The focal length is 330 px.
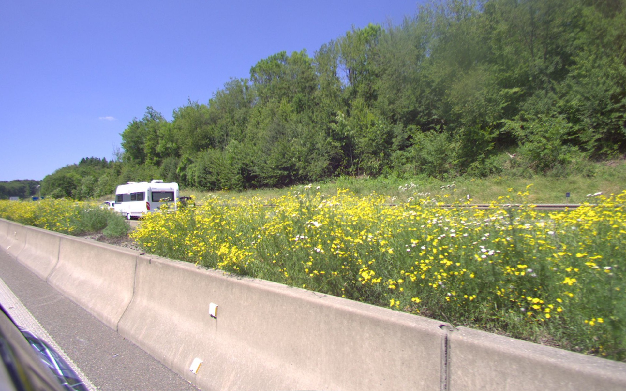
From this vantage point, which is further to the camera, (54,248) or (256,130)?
(256,130)

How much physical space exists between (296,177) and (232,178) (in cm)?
1160

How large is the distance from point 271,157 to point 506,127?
81.9 ft

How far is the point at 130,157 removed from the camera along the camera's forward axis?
261 feet

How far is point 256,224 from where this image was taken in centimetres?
397

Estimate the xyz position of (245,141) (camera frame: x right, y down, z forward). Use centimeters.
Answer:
(-949, -773, 4884)

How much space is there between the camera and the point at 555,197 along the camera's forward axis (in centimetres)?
2003

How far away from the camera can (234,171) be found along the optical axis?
4582cm

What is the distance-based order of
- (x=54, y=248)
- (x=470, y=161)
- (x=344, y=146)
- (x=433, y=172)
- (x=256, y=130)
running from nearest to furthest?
(x=54, y=248), (x=470, y=161), (x=433, y=172), (x=344, y=146), (x=256, y=130)

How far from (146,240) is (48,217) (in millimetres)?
4066

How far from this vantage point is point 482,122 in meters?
30.7

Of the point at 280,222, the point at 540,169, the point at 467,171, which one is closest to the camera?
the point at 280,222

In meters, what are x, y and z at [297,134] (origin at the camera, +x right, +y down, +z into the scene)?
(-1.41, -7.76, 42.97)

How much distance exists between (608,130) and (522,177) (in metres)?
6.18

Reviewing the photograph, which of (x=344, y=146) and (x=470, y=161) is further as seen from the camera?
(x=344, y=146)

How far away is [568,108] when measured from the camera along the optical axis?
27590 mm

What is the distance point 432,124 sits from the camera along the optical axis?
42499 millimetres

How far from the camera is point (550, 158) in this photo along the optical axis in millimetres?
24081

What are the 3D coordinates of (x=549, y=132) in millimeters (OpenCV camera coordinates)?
(17756, -4457, 23904)

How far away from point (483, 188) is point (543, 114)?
33.3ft

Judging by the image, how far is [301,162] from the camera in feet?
131

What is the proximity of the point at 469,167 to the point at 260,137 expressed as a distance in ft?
87.9

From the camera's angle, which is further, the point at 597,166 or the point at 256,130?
the point at 256,130
